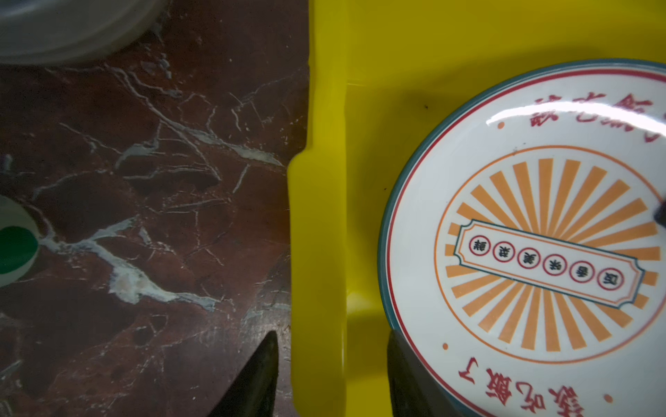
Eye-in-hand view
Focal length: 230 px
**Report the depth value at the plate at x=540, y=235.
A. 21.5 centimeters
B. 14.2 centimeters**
B

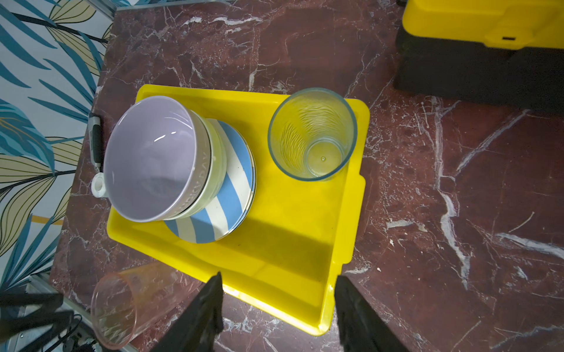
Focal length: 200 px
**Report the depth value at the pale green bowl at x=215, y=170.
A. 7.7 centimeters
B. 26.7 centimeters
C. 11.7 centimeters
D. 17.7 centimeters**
B

